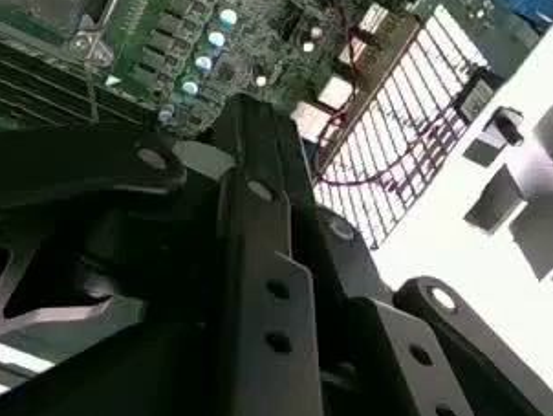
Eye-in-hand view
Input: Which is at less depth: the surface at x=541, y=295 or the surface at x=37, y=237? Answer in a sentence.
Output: It looks like the surface at x=37, y=237 is nearer.
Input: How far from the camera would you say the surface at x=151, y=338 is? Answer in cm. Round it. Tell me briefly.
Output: Roughly 9 cm from the viewpoint.
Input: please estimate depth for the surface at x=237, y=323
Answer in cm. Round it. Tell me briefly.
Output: Roughly 8 cm from the viewpoint.
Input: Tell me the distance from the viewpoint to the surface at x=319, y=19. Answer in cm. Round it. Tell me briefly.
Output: About 35 cm.
